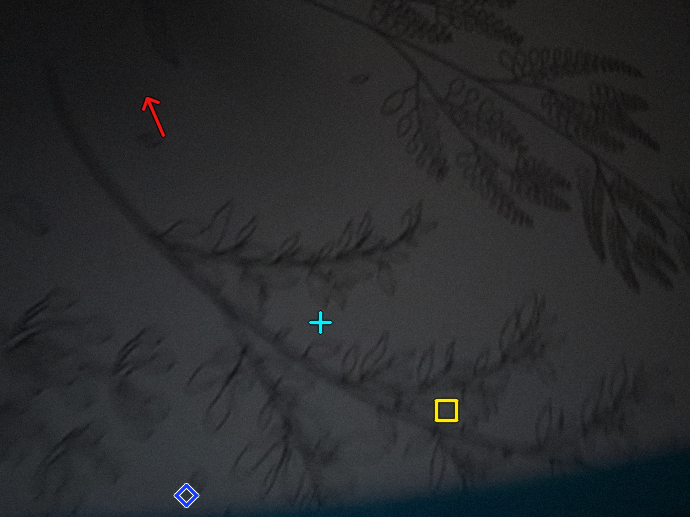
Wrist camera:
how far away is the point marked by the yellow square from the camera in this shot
15.0 centimetres
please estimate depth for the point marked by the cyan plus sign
14.3 centimetres
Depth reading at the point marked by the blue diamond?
14.0 centimetres
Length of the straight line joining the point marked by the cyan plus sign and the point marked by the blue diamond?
3.3 centimetres
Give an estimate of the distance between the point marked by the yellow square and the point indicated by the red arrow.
7.0 centimetres
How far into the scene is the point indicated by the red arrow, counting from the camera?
13.4 centimetres
